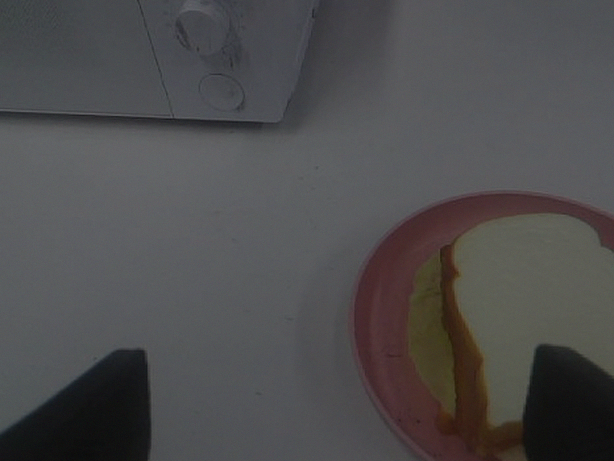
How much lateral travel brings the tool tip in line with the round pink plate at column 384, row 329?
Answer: right 34 millimetres
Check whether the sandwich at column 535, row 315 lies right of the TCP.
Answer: yes
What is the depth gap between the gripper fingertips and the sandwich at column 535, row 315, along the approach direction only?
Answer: 216 millimetres
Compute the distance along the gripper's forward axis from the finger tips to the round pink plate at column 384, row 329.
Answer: 255 millimetres
